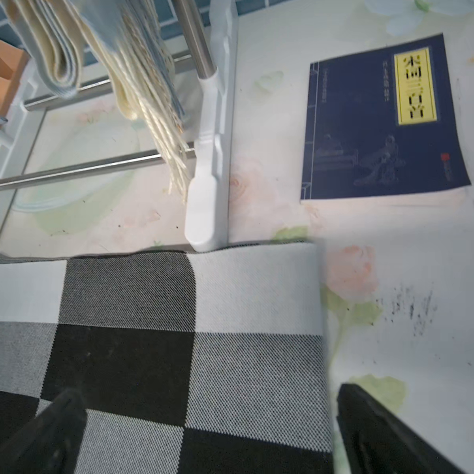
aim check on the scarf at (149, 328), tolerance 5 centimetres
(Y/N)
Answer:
N
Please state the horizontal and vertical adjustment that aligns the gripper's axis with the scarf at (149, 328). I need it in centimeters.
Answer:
left: 5.9 centimetres, down: 10.7 centimetres
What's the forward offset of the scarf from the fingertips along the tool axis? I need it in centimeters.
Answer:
14.9 centimetres
